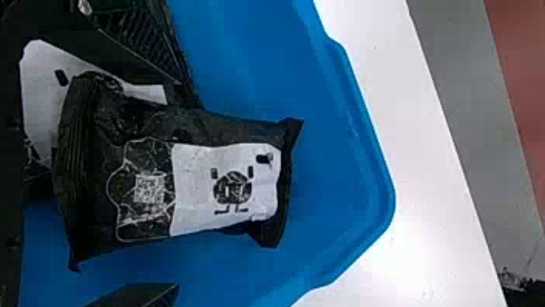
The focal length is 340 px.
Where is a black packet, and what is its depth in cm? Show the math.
Pixel: (170, 170)
Edge pixels: (54, 166), (287, 203)
Size in the image = √((287 - 54)² + (203 - 166)²) = 236 px
Physical size ≈ 12.5 cm
Depth = focal length × physical size / size in the image = 340 × 12.5 / 236 = 18.0 cm
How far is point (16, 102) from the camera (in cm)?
9.1
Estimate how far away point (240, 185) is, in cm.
18.9
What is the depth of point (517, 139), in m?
2.133
